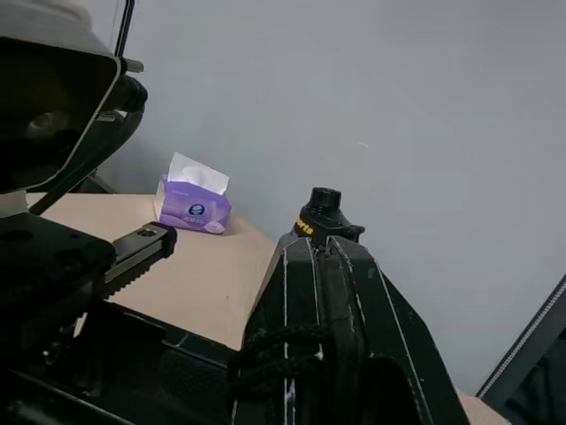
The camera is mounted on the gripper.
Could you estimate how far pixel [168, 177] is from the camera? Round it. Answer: 25 inches
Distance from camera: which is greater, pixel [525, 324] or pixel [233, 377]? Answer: Pixel [525, 324]
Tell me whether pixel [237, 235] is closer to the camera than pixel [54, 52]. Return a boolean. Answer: False
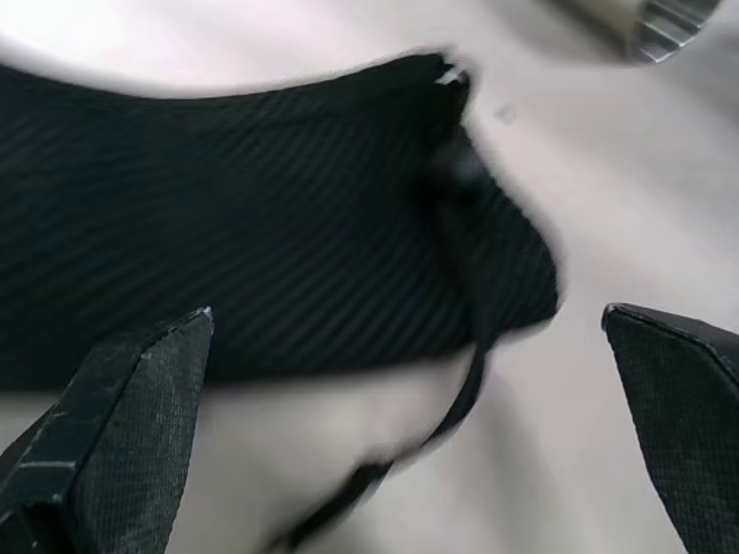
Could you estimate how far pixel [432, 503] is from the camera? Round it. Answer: 5 inches
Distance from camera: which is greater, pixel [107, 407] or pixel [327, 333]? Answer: Pixel [327, 333]
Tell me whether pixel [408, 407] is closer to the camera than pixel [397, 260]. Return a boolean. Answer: True
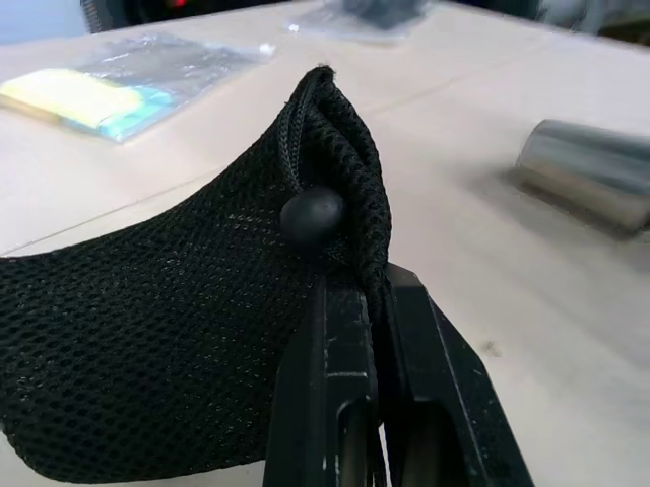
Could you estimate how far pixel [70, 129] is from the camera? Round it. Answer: 13 inches
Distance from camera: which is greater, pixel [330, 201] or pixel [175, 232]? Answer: Pixel [175, 232]
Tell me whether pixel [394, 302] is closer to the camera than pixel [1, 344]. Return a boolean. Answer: True
